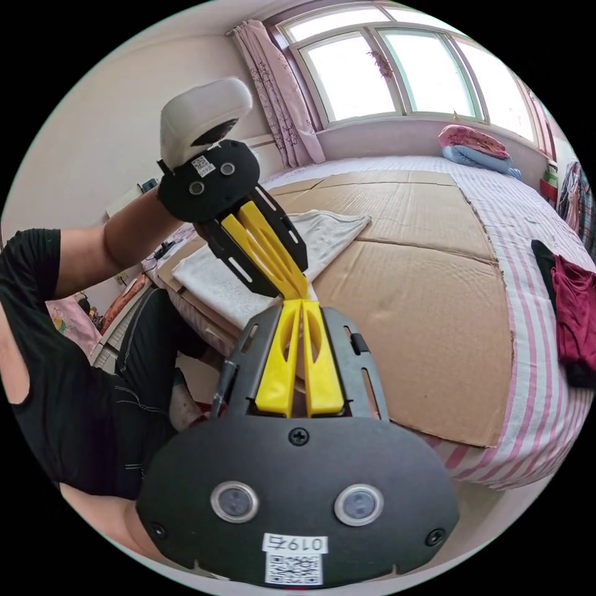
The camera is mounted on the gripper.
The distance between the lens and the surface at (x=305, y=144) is 160.1 centimeters.
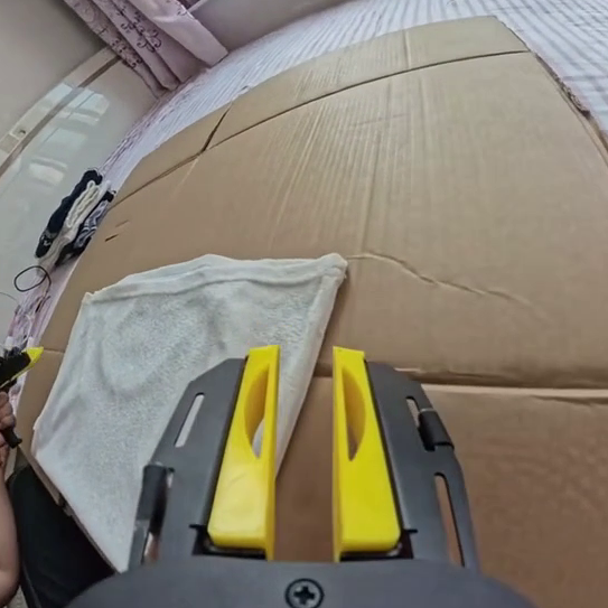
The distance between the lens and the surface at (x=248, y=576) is 4.0 centimeters.
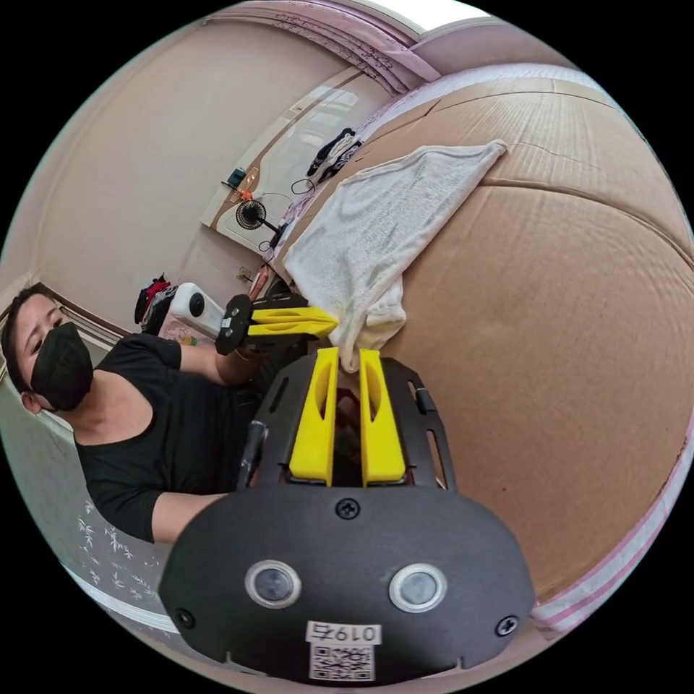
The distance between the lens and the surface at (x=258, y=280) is 128.7 centimeters.
